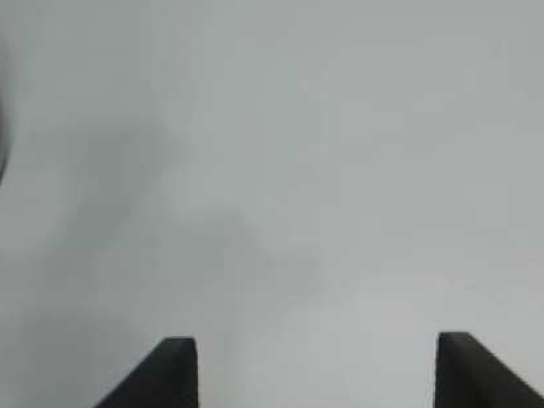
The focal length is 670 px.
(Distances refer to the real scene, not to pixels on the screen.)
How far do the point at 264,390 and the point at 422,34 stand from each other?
230 mm

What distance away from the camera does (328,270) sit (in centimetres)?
31.6

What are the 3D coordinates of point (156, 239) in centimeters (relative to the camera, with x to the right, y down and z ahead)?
(-5.5, 1.7, 32.6)

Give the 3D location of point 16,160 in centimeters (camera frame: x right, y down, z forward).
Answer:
(-13.0, -2.2, 35.3)

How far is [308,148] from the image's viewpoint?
0.354 meters

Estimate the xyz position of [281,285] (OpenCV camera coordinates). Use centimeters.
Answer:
(0.4, 3.8, 31.3)

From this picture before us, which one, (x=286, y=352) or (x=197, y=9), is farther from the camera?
(x=197, y=9)

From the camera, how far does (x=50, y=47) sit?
1.296 feet

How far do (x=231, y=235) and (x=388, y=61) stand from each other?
0.144m

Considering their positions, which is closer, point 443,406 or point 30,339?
point 443,406

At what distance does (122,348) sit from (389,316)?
12.0cm

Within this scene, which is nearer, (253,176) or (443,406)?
(443,406)

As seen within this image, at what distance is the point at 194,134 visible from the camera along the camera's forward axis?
360 mm

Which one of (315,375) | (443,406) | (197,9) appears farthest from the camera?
(197,9)

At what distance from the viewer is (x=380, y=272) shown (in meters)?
0.315

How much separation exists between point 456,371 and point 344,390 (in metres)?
0.191

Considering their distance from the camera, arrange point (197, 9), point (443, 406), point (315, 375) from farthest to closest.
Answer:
point (197, 9)
point (315, 375)
point (443, 406)

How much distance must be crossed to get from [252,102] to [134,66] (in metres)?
0.072

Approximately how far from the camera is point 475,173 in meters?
0.343

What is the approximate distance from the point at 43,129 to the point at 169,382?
0.291 meters

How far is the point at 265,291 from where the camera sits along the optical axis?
12.23 inches

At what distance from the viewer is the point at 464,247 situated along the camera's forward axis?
0.321 meters

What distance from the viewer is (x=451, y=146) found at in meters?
0.353
